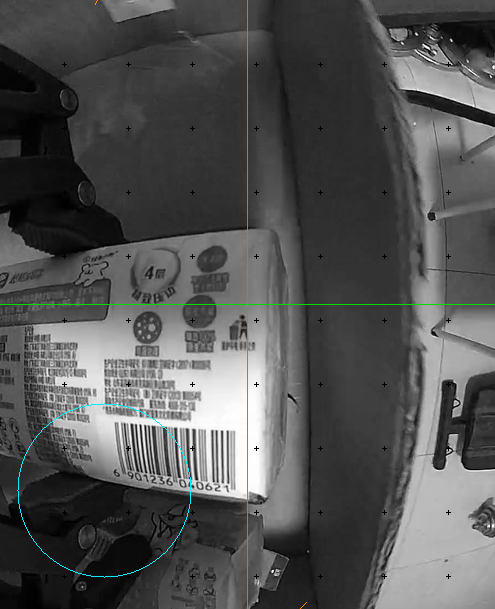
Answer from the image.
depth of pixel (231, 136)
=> Approximately 0.152 meters.
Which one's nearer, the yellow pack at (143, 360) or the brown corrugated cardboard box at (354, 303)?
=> The yellow pack.
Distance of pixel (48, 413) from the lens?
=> Approximately 0.068 meters.
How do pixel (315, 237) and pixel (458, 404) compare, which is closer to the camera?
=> Pixel (315, 237).
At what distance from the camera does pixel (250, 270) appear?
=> Approximately 0.066 meters.
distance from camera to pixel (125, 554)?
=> Approximately 0.095 meters.
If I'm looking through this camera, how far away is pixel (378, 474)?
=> Approximately 0.068 meters.
